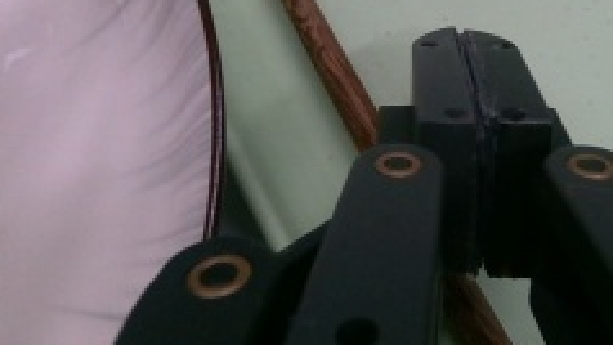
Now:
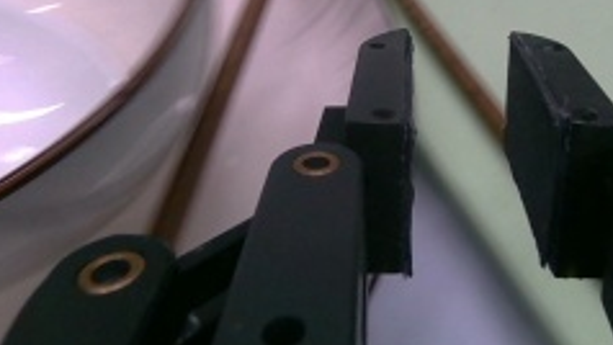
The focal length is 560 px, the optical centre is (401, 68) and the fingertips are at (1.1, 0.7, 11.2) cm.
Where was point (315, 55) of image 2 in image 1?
[116, 74]
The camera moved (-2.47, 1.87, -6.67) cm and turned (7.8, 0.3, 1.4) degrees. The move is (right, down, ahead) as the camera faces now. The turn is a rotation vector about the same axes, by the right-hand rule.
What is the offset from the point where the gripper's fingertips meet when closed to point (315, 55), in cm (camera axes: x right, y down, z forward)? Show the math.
In image 1: (116, 74)
Lens distortion: small
Corrected for the turn = (116, 74) rotated by (-7.8, -0.3, -1.4) degrees = (110, 158)
Disparity in x = 110 - 315 = -205 px
Pixels from centre = 110 - 401 = -291 px
Depth = (focal length * move right - pixels from centre * move ahead) / disparity = (560 * (-2.47) - (-291) * (-6.67)) / (-205) = (-1383.2 - 1940.97) / (-205) = -3324.17 / (-205) = 16.2 cm
Right of the camera = (x - centre x) * depth / focal length = (315 - 401) * 16.2 / 560 = -2.5 cm
Down from the camera = (y - centre y) * depth / focal length = (55 - 68) * 16.2 / 560 = -0.4 cm
Offset = (right, down, depth) - fingertips = (-2.5, -0.4, 16.2) - (1.1, 0.7, 11.2) = (-3.6, -1.1, 5.0) cm
Between the fingers? no
